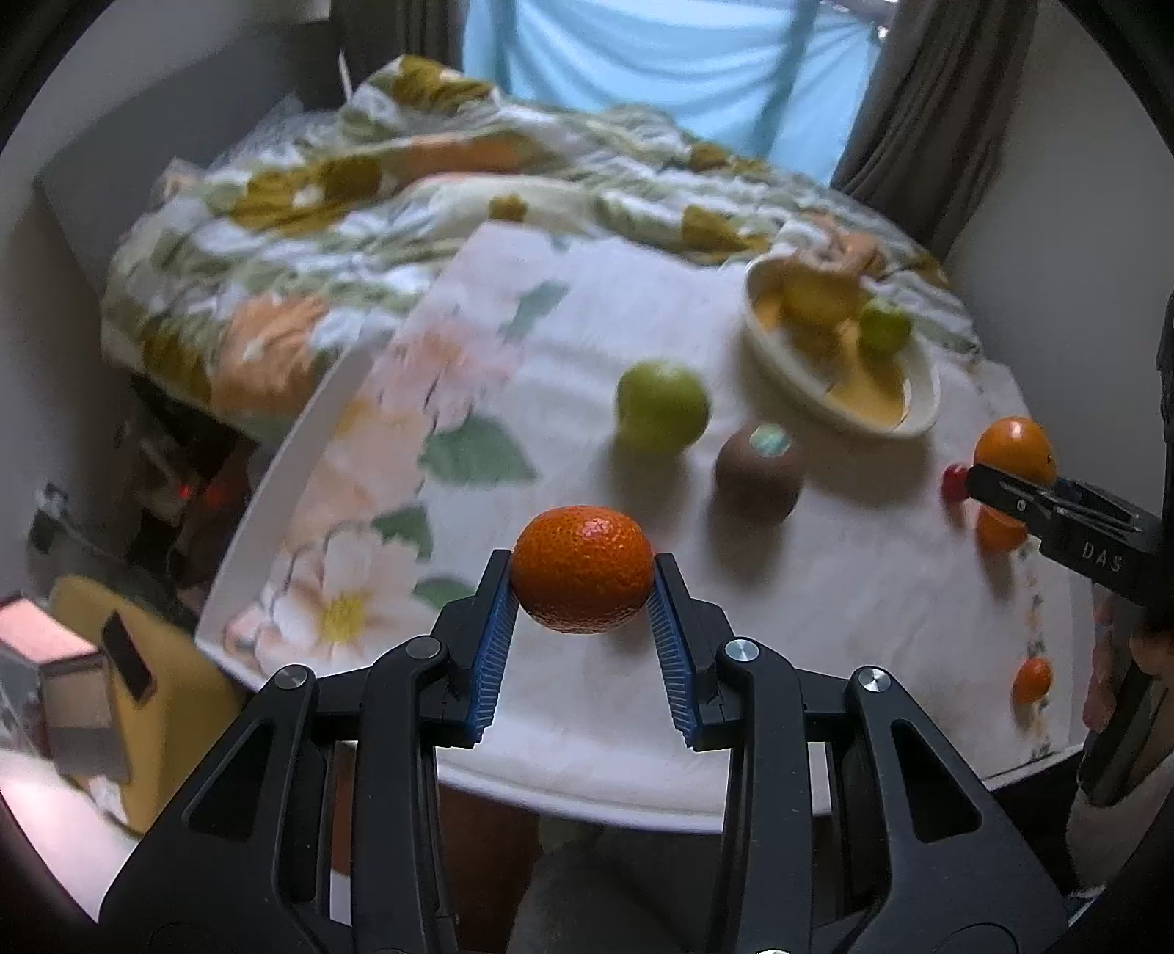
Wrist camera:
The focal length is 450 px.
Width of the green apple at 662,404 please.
Approximately 2.1 inches
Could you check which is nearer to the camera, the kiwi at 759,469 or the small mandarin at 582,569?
The small mandarin
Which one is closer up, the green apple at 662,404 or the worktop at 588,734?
The worktop
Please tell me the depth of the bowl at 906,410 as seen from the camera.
Approximately 12.1 inches
